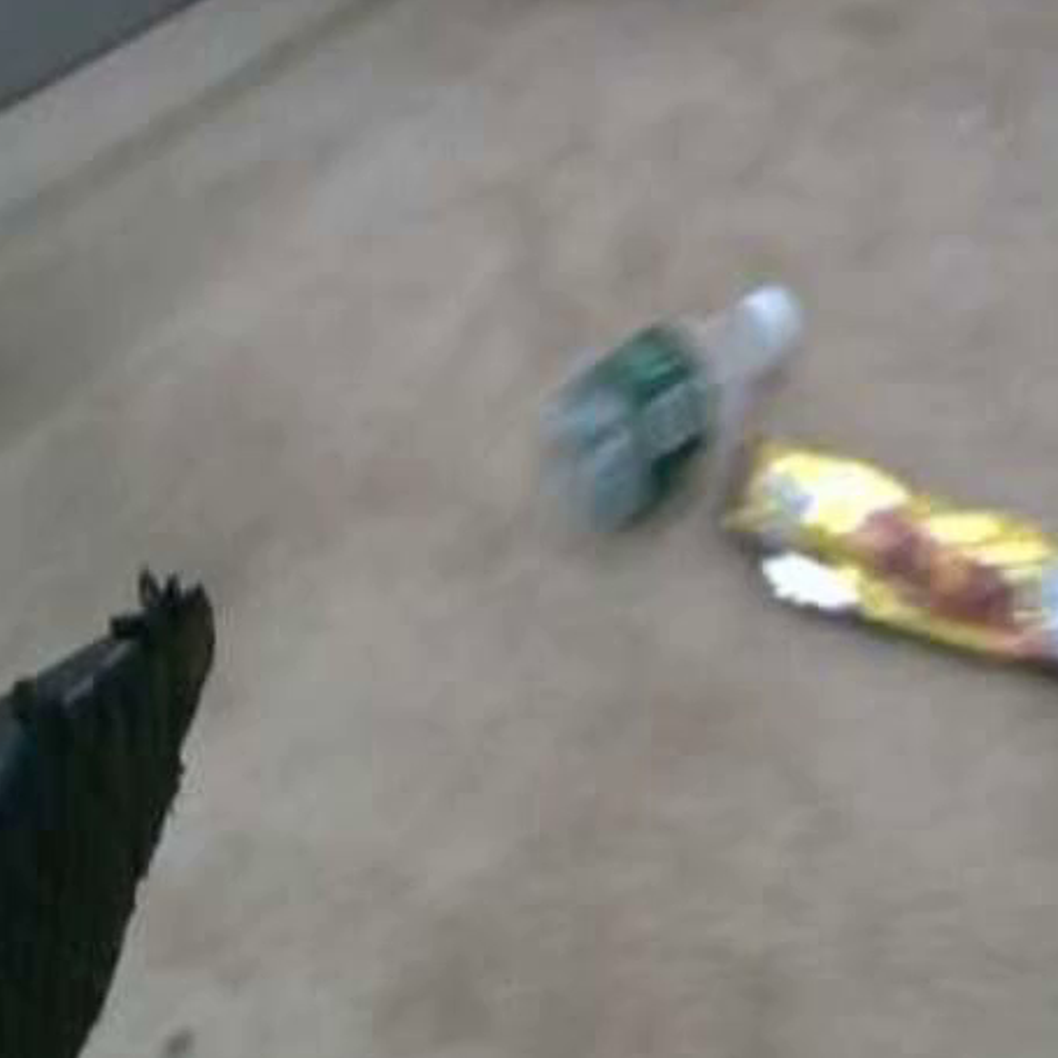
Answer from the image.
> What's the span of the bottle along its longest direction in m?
0.173
